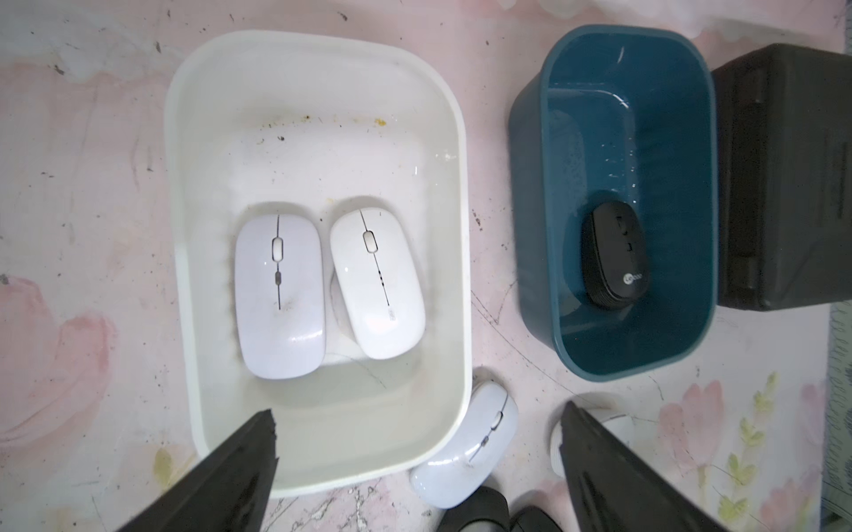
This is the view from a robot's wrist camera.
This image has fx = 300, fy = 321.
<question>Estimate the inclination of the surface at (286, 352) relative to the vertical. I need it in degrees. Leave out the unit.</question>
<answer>72</answer>
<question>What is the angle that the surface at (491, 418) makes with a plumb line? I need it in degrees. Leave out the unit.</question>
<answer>78</answer>
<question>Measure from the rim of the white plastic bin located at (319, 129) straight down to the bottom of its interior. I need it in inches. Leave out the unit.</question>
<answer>2.5</answer>
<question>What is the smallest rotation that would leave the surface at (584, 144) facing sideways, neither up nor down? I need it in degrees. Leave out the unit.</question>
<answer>89</answer>
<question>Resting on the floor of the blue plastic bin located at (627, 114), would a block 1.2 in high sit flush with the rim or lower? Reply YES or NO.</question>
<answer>YES</answer>
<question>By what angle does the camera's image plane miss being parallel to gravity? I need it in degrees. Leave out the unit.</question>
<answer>73</answer>
